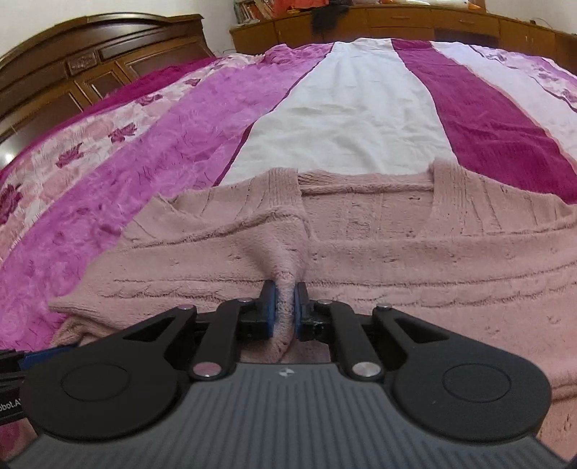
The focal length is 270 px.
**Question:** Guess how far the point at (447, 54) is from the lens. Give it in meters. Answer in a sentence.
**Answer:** In this image, the depth of the point at (447, 54) is roughly 0.697 m.

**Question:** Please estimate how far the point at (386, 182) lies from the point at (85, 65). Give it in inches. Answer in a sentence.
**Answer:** The Euclidean distance from the point at (386, 182) to the point at (85, 65) measures 53.1 in.

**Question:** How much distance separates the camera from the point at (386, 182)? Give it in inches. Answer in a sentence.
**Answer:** The camera sees the point at (386, 182) at a depth of 9.5 in.

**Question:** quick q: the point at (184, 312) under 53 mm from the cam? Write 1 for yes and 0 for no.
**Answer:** 0

